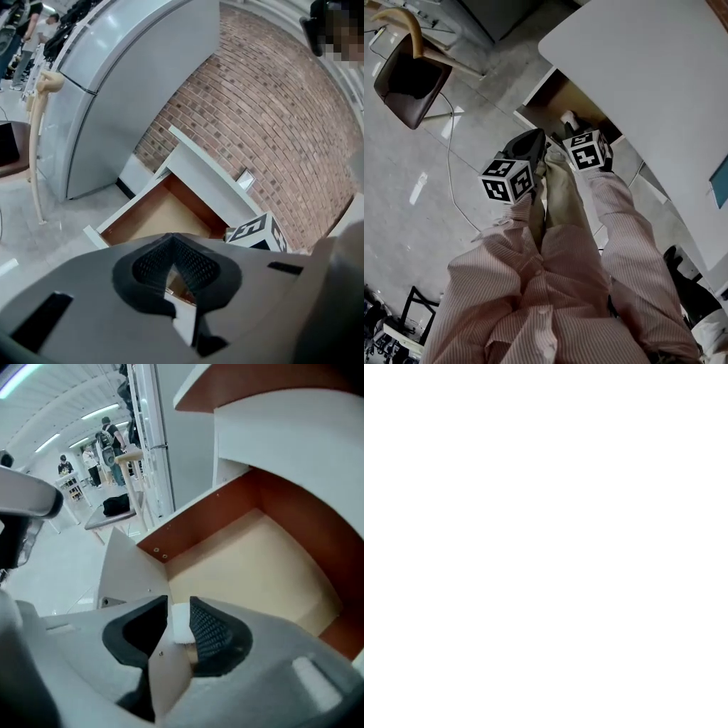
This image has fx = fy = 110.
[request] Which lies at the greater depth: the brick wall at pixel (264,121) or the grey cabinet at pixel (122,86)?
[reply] That would be the brick wall.
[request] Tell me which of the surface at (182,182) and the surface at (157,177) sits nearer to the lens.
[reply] That's the surface at (157,177).
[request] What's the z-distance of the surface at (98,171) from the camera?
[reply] Looks like 607 mm.
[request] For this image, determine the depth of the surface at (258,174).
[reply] Approximately 723 mm.
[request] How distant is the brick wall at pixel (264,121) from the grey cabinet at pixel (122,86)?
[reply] About 893 mm apart.
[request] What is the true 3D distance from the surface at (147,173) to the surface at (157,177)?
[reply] It comes to 644 mm.
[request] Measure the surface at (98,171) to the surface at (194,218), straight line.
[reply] My estimate is 682 mm.
